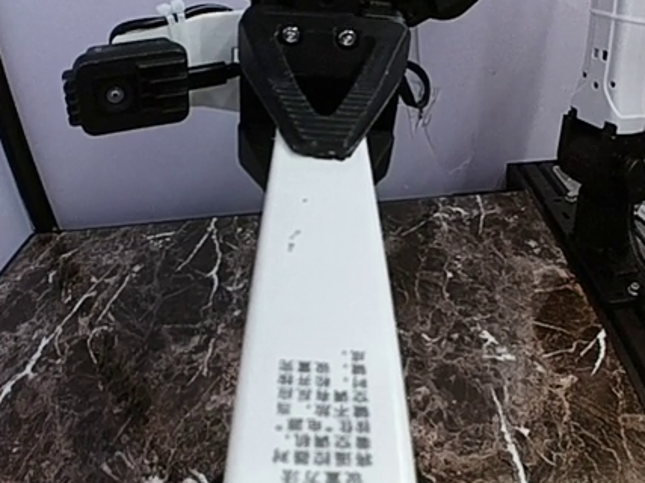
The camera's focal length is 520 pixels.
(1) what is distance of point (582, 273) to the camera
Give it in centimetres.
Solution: 48.5 cm
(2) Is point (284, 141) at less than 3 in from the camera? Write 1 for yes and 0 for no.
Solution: 0
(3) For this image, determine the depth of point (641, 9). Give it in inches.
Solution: 13.8 in
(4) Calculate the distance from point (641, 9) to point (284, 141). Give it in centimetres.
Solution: 38.3 cm
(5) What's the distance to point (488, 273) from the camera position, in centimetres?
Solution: 50.9 cm
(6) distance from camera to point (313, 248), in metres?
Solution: 0.115 m
